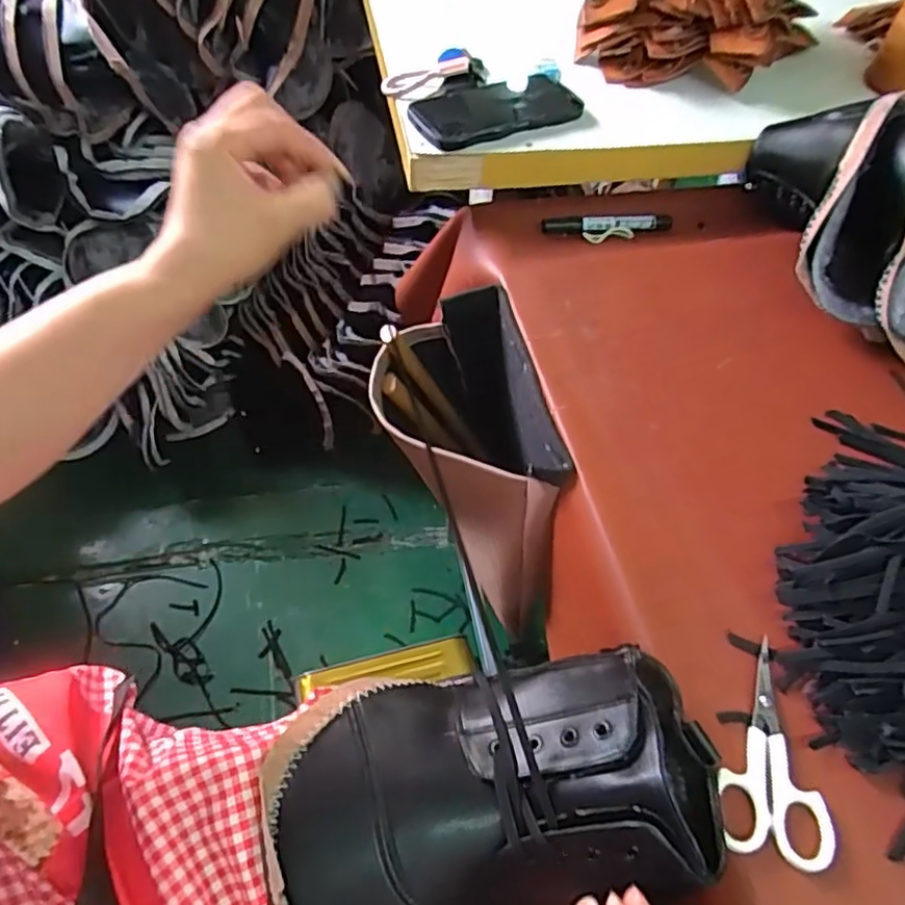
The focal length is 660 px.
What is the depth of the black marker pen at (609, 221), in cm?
66.6
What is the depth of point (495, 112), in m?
0.633
